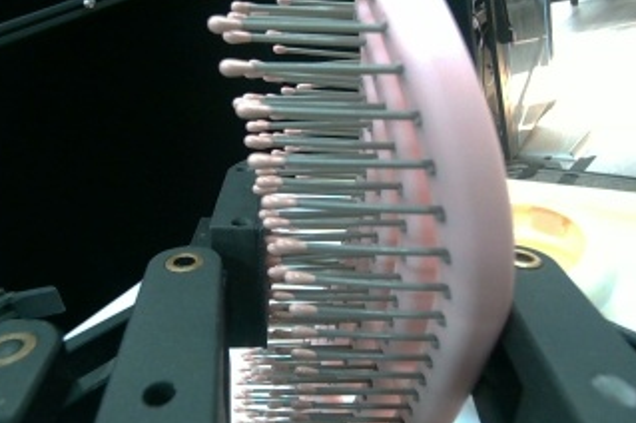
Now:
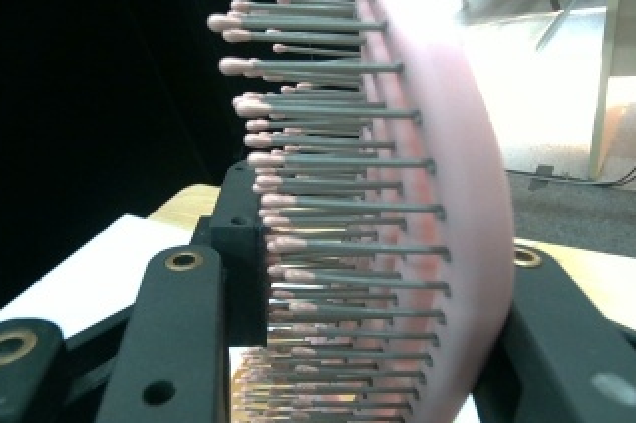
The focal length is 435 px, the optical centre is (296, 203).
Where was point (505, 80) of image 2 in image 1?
[621, 87]
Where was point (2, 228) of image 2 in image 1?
[150, 204]
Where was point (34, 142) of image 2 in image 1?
[178, 133]
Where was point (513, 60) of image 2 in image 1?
[631, 66]
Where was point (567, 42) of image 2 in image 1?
out of view
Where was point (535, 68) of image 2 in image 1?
out of view
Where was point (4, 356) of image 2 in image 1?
on the gripper
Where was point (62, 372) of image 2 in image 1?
on the gripper
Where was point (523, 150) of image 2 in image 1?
out of view
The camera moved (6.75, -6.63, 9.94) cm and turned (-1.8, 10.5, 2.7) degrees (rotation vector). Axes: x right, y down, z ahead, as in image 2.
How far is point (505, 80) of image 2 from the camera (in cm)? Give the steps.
Match in image 1: (621, 87)
Lens distortion: small
Without the rotation = (621, 87) rotated by (1.8, -10.5, -2.7) degrees = (508, 73)
Parallax in y = 73 - 80 = -7 px, too small to triangulate
Depth: about 209.9 cm
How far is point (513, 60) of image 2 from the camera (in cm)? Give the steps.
Match in image 1: (631, 66)
Lens distortion: small
Without the rotation = (631, 66) rotated by (1.8, -10.5, -2.7) degrees = (515, 54)
Parallax in y = 54 - 60 = -6 px, too small to triangulate
Depth: about 226.7 cm
